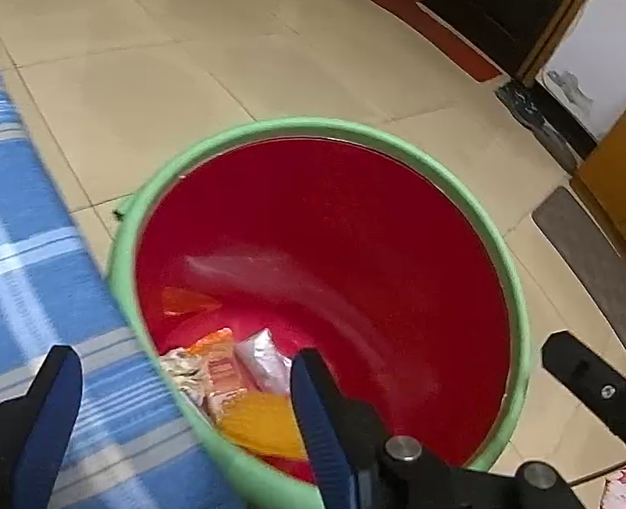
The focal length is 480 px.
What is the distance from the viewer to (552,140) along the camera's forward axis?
200.6cm

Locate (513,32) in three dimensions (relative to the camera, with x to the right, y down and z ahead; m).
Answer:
(1.189, -1.177, 2.310)

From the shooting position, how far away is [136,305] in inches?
7.51

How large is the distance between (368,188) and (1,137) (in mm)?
239

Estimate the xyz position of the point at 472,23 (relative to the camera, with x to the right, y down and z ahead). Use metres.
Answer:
(1.002, -1.293, 2.471)

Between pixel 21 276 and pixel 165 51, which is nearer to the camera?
pixel 21 276

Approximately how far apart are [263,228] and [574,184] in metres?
1.95

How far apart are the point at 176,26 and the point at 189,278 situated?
1.26 meters

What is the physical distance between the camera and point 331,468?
0.284 ft

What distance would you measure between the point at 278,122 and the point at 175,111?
89.1cm

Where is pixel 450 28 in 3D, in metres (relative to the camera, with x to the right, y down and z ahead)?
(0.866, -1.268, 2.503)

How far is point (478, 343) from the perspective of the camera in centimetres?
29.7

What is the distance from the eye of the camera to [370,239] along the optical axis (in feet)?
1.19

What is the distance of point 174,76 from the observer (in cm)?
117.2

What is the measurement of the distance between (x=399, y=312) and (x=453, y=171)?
47.36 inches

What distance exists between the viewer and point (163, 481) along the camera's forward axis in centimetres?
13.5

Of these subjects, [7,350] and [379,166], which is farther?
[379,166]

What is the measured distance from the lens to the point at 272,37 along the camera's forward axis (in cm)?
152.4

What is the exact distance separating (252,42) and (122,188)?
808 millimetres

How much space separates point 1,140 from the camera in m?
0.17

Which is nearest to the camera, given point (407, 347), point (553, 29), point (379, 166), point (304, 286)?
point (379, 166)

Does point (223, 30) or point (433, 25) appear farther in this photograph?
point (433, 25)

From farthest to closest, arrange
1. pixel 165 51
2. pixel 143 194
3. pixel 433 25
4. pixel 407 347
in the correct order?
pixel 433 25
pixel 165 51
pixel 407 347
pixel 143 194
